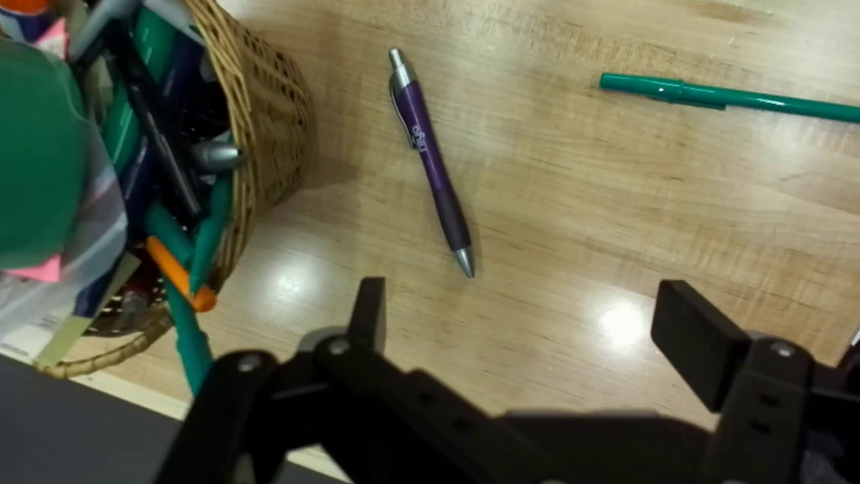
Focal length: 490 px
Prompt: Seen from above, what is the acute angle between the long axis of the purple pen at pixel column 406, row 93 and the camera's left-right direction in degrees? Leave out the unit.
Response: 70

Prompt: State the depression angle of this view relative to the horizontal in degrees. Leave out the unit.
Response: 72

